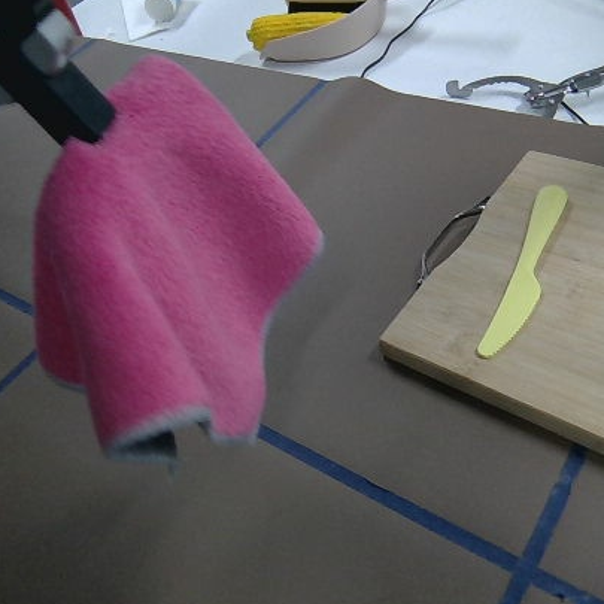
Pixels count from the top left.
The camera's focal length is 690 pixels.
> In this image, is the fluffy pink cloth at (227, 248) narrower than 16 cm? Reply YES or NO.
YES
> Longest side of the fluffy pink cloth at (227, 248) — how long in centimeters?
~16.8 cm
